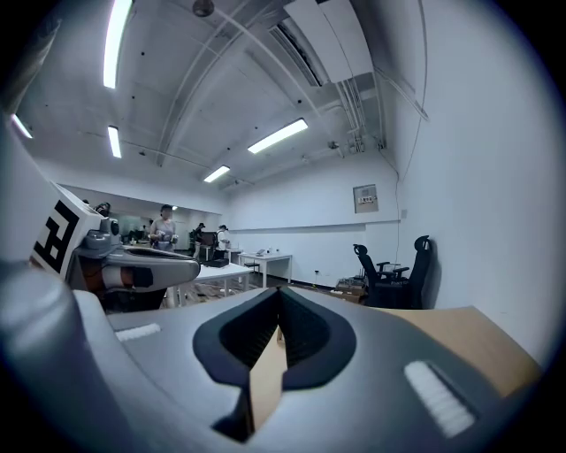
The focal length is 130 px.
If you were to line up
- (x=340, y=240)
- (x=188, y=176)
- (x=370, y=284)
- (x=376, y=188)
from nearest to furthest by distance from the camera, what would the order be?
(x=370, y=284)
(x=376, y=188)
(x=340, y=240)
(x=188, y=176)

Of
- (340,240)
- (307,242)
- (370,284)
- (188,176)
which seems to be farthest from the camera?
(188,176)

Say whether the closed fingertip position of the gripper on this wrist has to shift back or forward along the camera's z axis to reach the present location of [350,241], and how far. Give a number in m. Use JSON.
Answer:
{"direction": "forward", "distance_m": 2.372}

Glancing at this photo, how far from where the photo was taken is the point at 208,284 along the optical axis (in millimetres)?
2713

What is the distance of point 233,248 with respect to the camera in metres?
4.882

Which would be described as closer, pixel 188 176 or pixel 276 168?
pixel 276 168

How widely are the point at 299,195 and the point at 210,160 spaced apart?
2.721m

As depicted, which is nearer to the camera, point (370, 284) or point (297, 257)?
point (370, 284)

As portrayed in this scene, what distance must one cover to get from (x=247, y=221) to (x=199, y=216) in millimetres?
2444

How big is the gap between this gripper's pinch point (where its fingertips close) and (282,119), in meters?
2.786

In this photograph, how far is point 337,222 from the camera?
2.615 m

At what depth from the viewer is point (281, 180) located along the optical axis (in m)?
3.584

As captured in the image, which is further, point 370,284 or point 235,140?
point 235,140

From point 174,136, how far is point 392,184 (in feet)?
15.040

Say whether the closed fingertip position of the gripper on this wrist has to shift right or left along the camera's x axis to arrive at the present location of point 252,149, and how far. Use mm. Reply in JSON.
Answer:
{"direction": "left", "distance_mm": 497}

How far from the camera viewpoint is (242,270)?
59.56 inches

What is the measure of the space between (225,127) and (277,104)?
1204 mm

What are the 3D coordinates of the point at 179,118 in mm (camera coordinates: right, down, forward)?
(-1906, -1992, 1805)

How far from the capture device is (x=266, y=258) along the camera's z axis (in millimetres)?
2678

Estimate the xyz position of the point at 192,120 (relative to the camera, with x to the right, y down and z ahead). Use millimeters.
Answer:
(-1761, -2047, 2023)

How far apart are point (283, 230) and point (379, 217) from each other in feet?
7.419

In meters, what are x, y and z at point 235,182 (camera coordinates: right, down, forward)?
(-1.391, -1.251, 4.022)

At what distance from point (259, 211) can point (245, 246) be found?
1.351m

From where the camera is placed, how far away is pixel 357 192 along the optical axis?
239.3 cm

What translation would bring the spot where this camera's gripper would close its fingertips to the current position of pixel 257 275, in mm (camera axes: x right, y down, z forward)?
(-619, 1461, 3520)

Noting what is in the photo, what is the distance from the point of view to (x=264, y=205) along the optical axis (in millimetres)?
3913

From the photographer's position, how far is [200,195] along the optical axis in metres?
4.426
